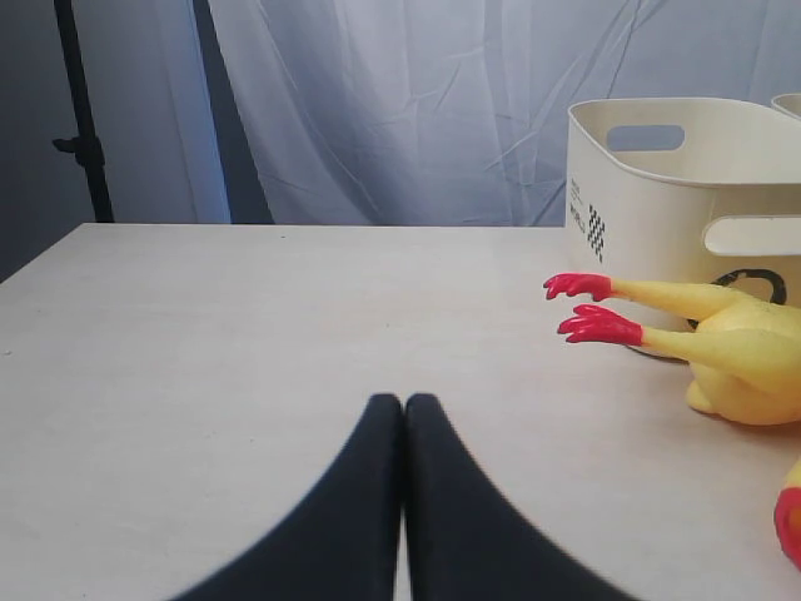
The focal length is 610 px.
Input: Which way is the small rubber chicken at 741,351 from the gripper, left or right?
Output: right
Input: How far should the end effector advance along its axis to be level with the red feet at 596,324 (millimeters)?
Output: 219 millimeters
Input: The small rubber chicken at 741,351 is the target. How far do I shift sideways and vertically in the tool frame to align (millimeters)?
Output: 192 millimeters to the right and 94 millimeters down
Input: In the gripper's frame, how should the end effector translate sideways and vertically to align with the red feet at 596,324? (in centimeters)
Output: 11.1 centimeters to the right and 8.0 centimeters down
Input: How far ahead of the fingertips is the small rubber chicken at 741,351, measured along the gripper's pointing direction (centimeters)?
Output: 21.4 centimeters
